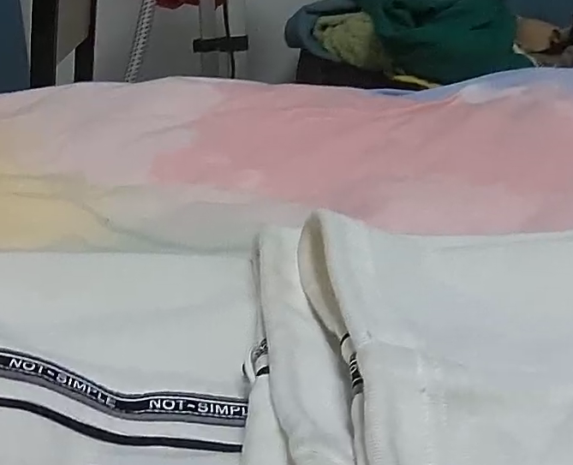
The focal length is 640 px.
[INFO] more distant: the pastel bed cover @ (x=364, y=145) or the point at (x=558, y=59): point at (x=558, y=59)
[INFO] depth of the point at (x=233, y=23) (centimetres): 112.4
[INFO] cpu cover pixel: Not in this picture.
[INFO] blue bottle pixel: Can't see any blue bottle.
